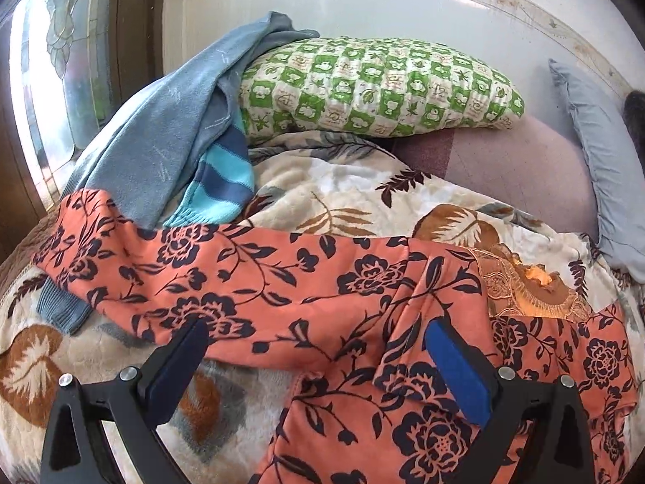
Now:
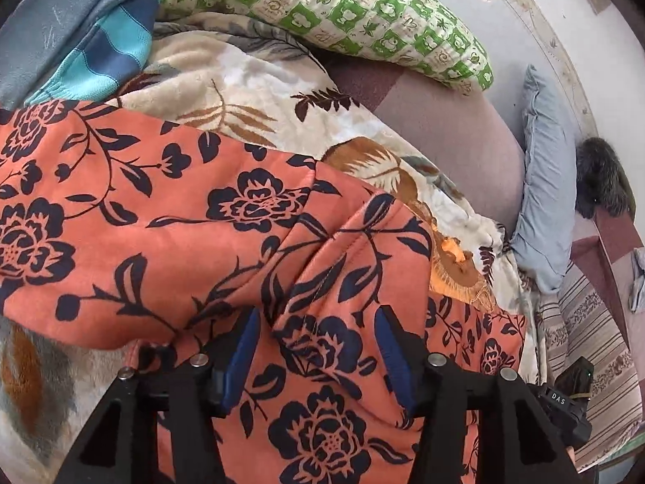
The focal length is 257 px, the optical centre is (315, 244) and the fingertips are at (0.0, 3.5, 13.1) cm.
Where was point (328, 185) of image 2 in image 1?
[419, 254]
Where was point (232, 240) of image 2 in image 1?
[360, 302]
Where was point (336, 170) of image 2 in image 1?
[425, 241]
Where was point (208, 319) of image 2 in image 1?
[349, 355]
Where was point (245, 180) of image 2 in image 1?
[359, 265]
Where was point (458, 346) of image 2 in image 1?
[551, 357]
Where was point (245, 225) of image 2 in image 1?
[366, 292]
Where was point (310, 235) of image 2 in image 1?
[410, 292]
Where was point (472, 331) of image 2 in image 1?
[568, 342]
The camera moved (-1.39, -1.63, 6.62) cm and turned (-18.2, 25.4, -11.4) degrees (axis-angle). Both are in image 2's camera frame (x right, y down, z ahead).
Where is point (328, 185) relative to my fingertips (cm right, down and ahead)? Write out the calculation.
Match in image 1: (419, 254)
Lens distortion: too large to triangulate
Depth ≈ 17.9 cm
Right of the camera = (x − centre x) × depth ÷ focal length = (328 − 315) × 17.9 ÷ 257 = 0.9 cm
Down from the camera = (y − centre y) × depth ÷ focal length = (185 − 244) × 17.9 ÷ 257 = -4.1 cm
From the fingertips = (right, down, depth) − fingertips = (0.9, -4.1, 17.9) − (0.0, 3.5, 13.1) = (0.9, -7.6, 4.8) cm
Would the fingertips close on that exact spot? no
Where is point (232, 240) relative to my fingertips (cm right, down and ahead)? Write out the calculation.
Match in image 1: (360, 302)
Lens distortion: too large to triangulate
Depth ≈ 11.5 cm
Right of the camera = (x − centre x) × depth ÷ focal length = (232 − 315) × 11.5 ÷ 257 = -3.7 cm
Down from the camera = (y − centre y) × depth ÷ focal length = (240 − 244) × 11.5 ÷ 257 = -0.2 cm
From the fingertips = (right, down, depth) − fingertips = (-3.7, -0.2, 11.5) − (0.0, 3.5, 13.1) = (-3.7, -3.7, -1.6) cm
Would the fingertips close on that exact spot? no
